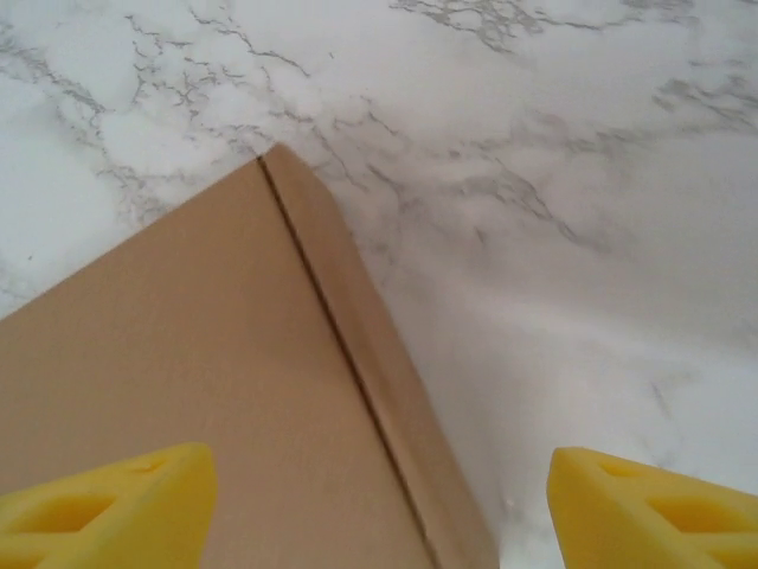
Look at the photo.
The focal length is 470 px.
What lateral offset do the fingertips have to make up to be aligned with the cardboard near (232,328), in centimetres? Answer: left by 5 cm
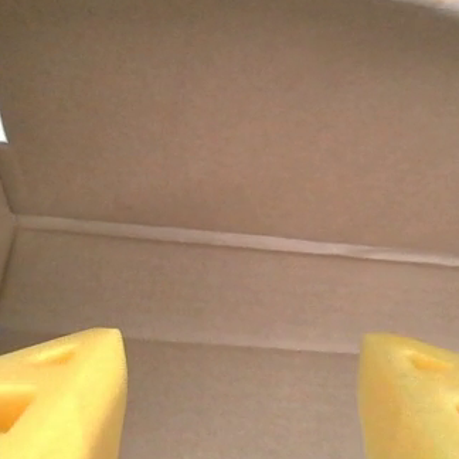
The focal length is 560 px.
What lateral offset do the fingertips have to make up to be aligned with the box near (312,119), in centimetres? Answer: right by 2 cm
